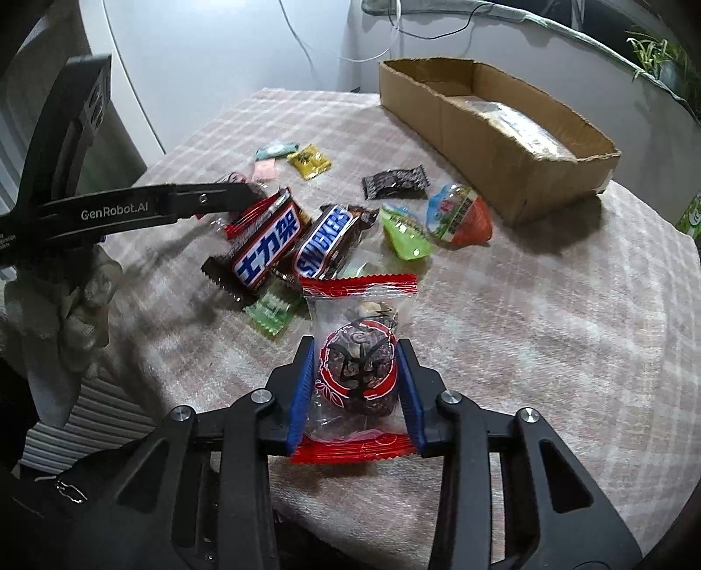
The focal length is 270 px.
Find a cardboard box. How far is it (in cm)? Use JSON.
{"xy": [524, 187], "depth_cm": 14.4}
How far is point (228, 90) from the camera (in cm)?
37.6
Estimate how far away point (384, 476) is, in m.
0.101
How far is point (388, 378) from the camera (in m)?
0.095
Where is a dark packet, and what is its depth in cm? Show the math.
Position in the image: (400, 183)
Opposite edges: (363, 191), (428, 180)
Size in pixels = sqrt((428 - 363)**2 + (191 - 180)**2) = 66 px
True size ~ 5.2 cm
Depth = focal length * true size / size in pixels = 270 * 5.2 / 66 = 21.3 cm
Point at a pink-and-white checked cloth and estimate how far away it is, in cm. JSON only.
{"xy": [575, 317], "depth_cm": 13.1}
